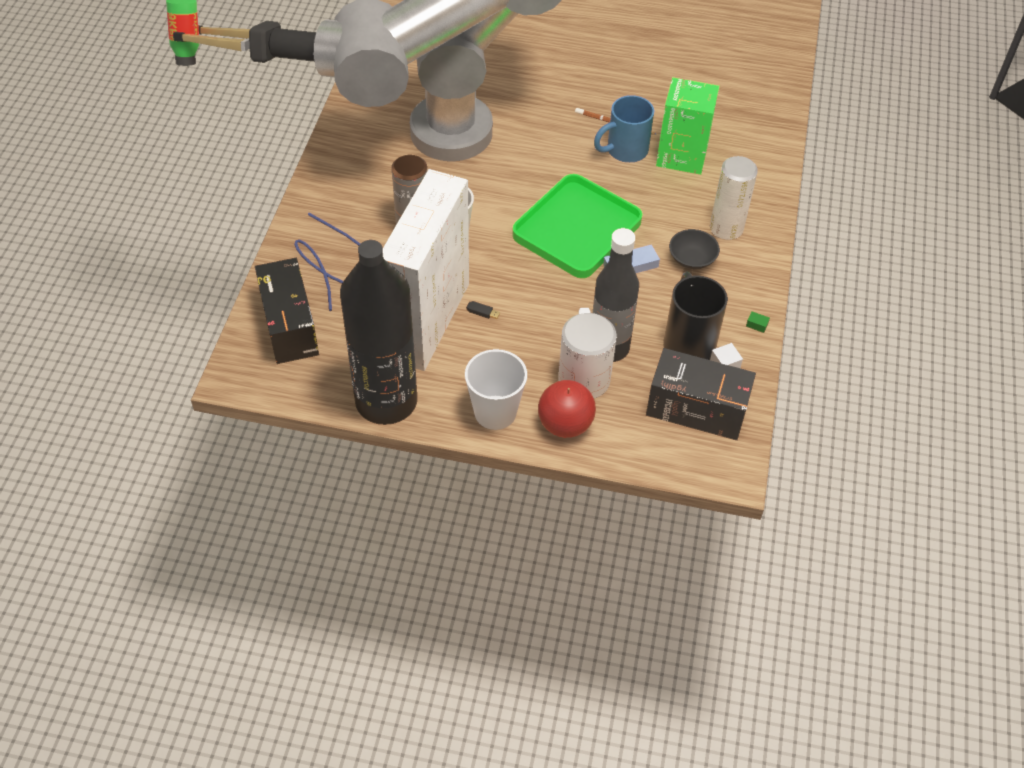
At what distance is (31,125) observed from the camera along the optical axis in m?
3.12

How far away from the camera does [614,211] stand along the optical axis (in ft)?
6.55

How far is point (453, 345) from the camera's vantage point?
1836 millimetres

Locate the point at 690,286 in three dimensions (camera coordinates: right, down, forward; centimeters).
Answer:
(25.3, -13.8, 179.0)

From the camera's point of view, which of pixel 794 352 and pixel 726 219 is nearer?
pixel 726 219

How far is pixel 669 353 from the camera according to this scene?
174.0 centimetres

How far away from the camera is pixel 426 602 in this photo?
93.50 inches

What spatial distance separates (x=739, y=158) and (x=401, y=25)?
53.3cm

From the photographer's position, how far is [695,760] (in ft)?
7.23

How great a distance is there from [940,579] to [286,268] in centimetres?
140.2

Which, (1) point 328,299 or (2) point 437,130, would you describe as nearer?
(1) point 328,299

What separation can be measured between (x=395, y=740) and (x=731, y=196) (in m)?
1.10

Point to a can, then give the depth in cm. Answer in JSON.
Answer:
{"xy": [733, 197], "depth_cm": 189.0}

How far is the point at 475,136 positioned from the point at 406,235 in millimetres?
439

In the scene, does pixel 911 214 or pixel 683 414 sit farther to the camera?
pixel 911 214

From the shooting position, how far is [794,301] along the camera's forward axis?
2830 millimetres

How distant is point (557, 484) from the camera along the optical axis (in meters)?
2.53

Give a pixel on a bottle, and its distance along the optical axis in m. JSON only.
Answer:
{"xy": [618, 291], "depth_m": 1.704}

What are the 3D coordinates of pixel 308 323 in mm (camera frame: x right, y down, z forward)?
(-284, -84, 1766)
